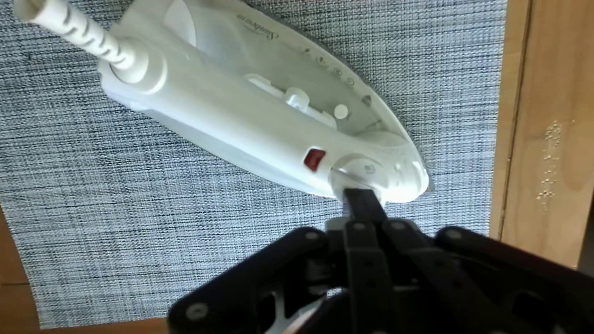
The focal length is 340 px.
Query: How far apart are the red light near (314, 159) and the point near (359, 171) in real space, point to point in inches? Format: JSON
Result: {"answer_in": 0.9}
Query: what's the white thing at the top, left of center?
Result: a clothes iron
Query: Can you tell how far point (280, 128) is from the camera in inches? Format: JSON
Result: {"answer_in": 6.4}
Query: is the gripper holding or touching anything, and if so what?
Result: looks like it's at the front end of the iron, can't tell if it's gripped
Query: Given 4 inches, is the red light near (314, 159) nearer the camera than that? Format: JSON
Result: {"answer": false}
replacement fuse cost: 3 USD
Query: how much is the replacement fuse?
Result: 3 USD
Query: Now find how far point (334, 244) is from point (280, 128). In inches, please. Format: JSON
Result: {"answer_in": 2.6}
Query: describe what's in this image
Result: A white clothes iron lies on a grey woven mat on a wooden surface, with a black gripper at its front end.
